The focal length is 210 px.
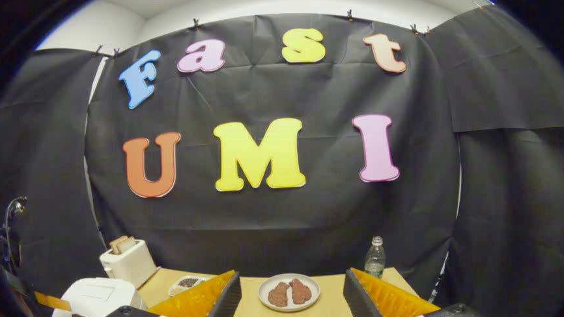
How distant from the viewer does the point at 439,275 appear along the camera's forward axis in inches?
26.25

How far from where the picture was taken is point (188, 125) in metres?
0.84

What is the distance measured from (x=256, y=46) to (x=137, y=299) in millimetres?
1155

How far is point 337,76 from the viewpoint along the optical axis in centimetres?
85.7

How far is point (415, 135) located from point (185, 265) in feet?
4.01

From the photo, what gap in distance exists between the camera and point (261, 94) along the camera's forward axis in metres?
0.85

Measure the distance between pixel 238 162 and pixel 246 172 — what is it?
0.06 m

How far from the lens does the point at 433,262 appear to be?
68.7 centimetres

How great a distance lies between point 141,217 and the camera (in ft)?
2.55

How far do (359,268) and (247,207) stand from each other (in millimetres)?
554

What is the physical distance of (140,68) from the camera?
2.661 ft

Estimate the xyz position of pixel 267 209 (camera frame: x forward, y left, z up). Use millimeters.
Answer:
(780, 57, -219)

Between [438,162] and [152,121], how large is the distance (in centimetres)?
132.1

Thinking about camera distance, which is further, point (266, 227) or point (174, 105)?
point (174, 105)

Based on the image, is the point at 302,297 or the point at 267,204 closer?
the point at 302,297

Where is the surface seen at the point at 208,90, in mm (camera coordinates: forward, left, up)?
(851, 321, 355)

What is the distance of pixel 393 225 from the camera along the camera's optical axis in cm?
74.0

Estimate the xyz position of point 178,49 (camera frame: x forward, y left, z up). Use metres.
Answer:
(0.859, 0.537, 0.678)

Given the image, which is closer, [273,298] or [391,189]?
[273,298]

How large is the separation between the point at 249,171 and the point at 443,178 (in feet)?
2.83

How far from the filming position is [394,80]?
84.3 cm
